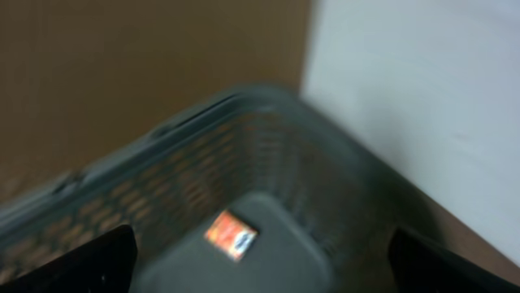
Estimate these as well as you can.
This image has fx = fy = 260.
Whether the grey slatted basket at [248, 143] is to the gripper's right. Return JSON. -> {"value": false}
How far past the fingertips, in the pointing direction, is the grey slatted basket at [248, 143] (mm)? Return JSON. -> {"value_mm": 300}
